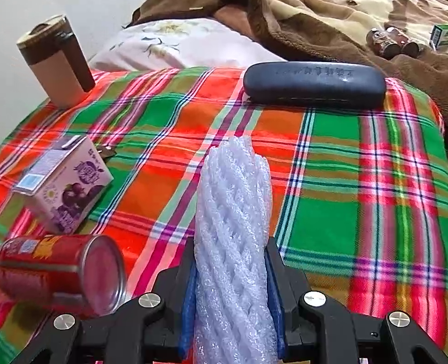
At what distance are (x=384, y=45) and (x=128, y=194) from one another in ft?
1.848

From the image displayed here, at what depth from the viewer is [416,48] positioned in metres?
0.453

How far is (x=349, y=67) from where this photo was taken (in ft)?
0.833

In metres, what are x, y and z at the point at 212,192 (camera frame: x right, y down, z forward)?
(-0.005, 0.004, 0.120)

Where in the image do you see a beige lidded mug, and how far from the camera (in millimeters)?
[54, 68], 322 millimeters

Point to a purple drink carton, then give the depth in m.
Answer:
[66,184], 0.189 m

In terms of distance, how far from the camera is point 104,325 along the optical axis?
0.234 feet

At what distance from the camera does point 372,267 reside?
145mm

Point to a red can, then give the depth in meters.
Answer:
(59, 274), 0.129 meters

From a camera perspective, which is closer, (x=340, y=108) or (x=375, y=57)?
(x=340, y=108)

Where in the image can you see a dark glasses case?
[313, 84]

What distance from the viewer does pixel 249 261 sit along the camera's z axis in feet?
0.318

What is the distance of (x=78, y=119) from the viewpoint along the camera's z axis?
33.4 cm

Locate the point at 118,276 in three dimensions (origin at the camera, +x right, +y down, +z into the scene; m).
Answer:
(-0.067, 0.060, 0.163)

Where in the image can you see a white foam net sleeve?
[233,276]

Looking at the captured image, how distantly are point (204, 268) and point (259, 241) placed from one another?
0.89 inches

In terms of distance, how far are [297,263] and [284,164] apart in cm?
8.5

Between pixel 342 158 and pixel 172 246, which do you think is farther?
pixel 342 158

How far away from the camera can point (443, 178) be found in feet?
0.585

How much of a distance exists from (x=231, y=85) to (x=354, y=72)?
0.456 ft

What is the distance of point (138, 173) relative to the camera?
0.784 ft

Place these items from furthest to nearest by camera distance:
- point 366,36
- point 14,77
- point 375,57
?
1. point 14,77
2. point 366,36
3. point 375,57
